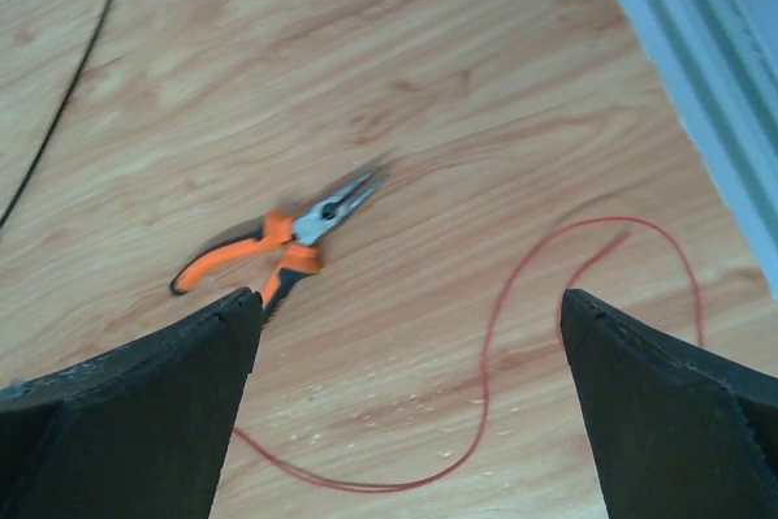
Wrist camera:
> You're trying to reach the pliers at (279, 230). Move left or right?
left
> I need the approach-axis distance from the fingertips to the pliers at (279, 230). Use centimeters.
about 12.0 cm
